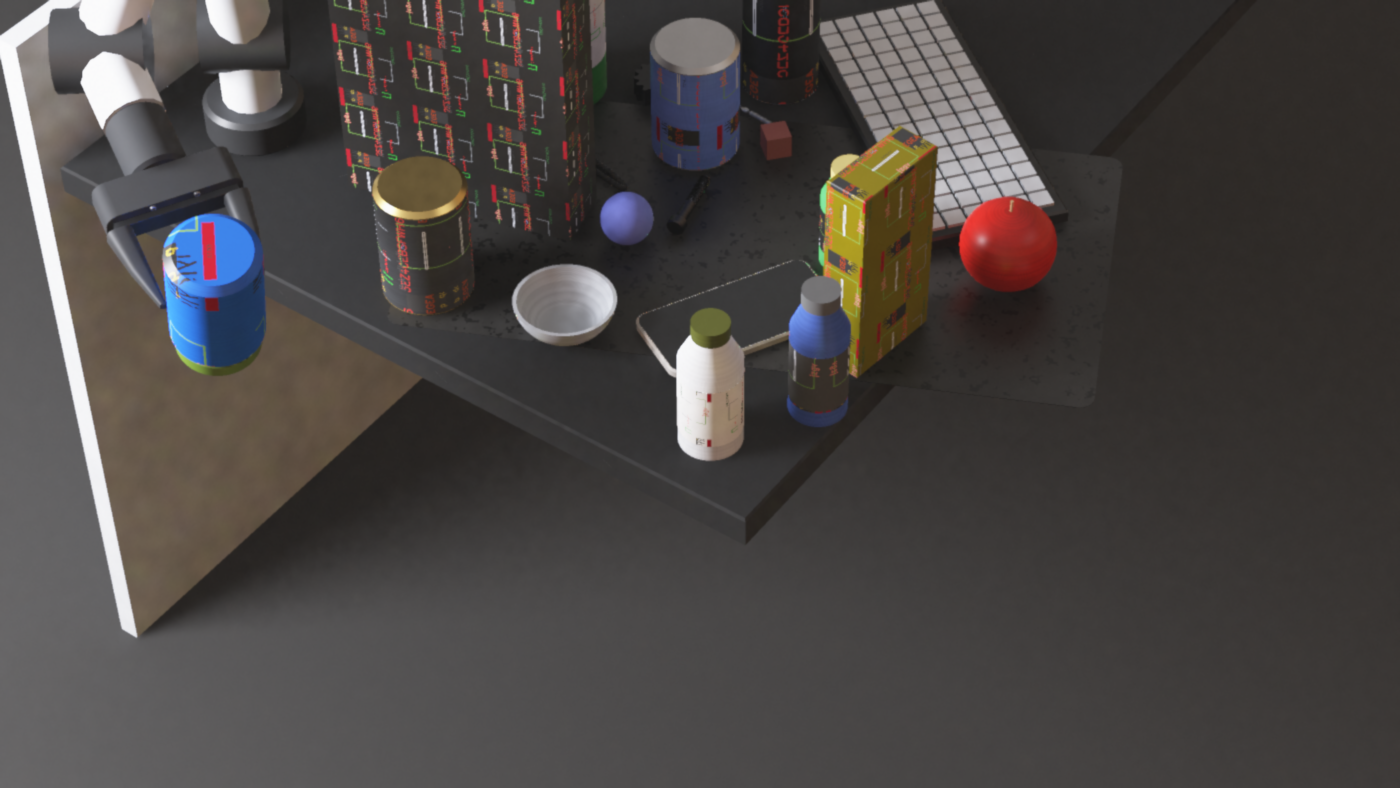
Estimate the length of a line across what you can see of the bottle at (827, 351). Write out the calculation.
True size ≈ 4.5 cm
Edges: (789, 350), (849, 352)
Apparent size = √((849 − 789)² + (352 − 350)²) = 60 px
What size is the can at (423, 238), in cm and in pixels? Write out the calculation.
True size ≈ 12.5 cm
Edges: (417, 157), (430, 314)
Apparent size = √((430 − 417)² + (314 − 157)²) = 158 px
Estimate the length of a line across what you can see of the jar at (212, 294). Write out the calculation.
True size ≈ 6.9 cm
Edges: (166, 297), (264, 292)
Apparent size = √((264 − 166)² + (297 − 292)²) = 98 px
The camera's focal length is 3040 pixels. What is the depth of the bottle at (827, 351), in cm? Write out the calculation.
Depth = focal length × true size ÷ apparent size = 3040 × 4.5 ÷ 60 = 228.0 cm
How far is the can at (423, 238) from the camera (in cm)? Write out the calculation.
Depth = focal length × true size ÷ apparent size = 3040 × 12.5 ÷ 158 = 240.5 cm
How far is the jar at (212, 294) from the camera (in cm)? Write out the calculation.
Depth = focal length × true size ÷ apparent size = 3040 × 6.9 ÷ 98 = 214.0 cm
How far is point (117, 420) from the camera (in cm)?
279.9
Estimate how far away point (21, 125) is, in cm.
252.8
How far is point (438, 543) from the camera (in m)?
3.067
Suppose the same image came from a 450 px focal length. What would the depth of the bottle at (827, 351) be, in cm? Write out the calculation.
Depth = focal length × true size ÷ apparent size = 450 × 4.5 ÷ 60 = 33.8 cm
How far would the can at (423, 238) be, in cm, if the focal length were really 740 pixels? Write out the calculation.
Depth = focal length × true size ÷ apparent size = 740 × 12.5 ÷ 158 = 58.5 cm
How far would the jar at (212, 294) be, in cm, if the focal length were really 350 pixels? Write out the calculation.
Depth = focal length × true size ÷ apparent size = 350 × 6.9 ÷ 98 = 24.6 cm
